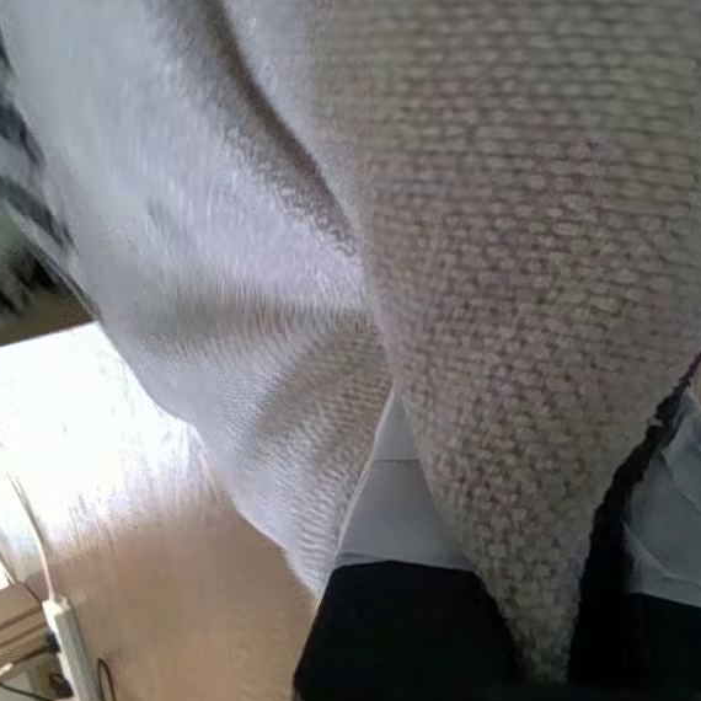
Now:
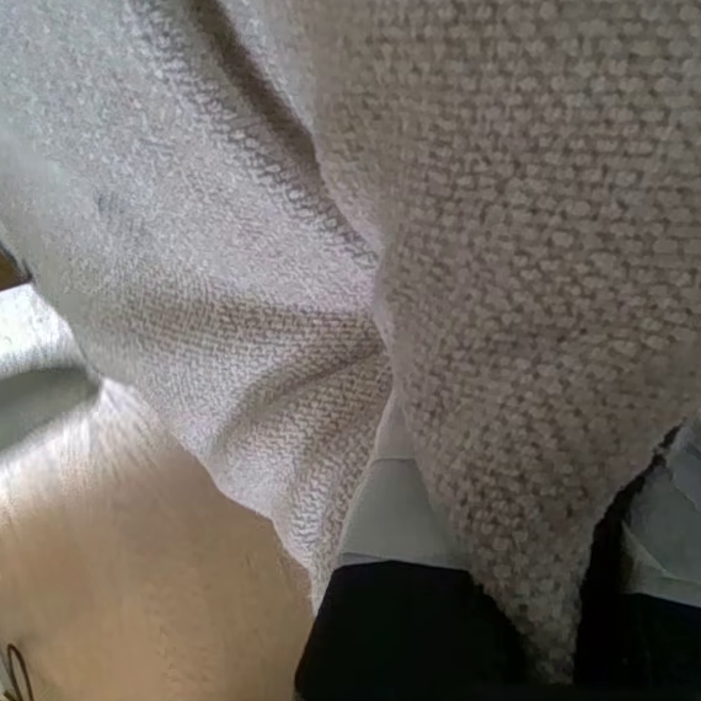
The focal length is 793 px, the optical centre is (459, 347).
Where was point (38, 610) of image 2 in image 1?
[128, 625]
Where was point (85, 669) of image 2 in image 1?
[169, 685]
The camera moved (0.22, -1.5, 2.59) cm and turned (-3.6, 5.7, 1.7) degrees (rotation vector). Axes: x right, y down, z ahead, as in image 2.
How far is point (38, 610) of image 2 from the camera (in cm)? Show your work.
In image 1: (128, 625)
Lens distortion: small
Corrected for the turn = (128, 625) rotated by (3.6, -5.7, -1.7) degrees = (47, 593)
Disparity in y = 593 - 610 = -17 px
Pixels from centre = 593 - 347 = 246 px
Depth = (focal length · move down - pixels from centre · move ahead) / disparity = (793 · (-1.5) - 246 · 2.59) / (-17) = (-1189.5 - 637.14) / (-17) = -1826.64 / (-17) = 107.4 cm
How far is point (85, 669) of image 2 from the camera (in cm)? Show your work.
In image 1: (169, 685)
Lens distortion: small
Corrected for the turn = (169, 685) rotated by (3.6, -5.7, -1.7) degrees = (94, 650)
Disparity in y = 650 - 669 = -19 px
Pixels from centre = 650 - 347 = 303 px
Depth = (focal length · move down - pixels from centre · move ahead) / disparity = (793 · (-1.5) - 303 · 2.59) / (-19) = (-1189.5 - 784.77) / (-19) = -1974.27 / (-19) = 103.9 cm
